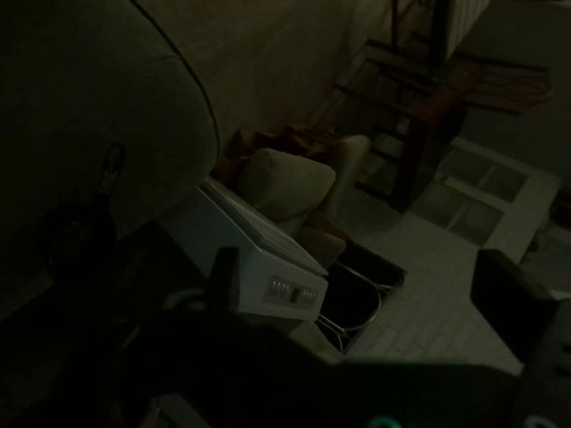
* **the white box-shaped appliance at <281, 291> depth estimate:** 0.80 m
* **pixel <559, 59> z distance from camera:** 2.54 m
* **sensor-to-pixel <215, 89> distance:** 1.58 m
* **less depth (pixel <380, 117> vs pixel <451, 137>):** Pixel <451, 137>
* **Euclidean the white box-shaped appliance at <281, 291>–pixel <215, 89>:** 1.01 m
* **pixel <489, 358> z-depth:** 2.09 m
